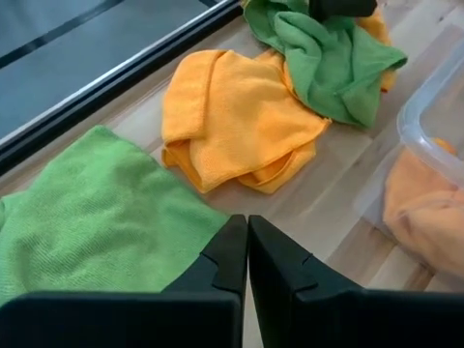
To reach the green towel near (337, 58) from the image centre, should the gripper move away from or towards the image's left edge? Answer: away from
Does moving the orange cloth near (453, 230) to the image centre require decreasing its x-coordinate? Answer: yes
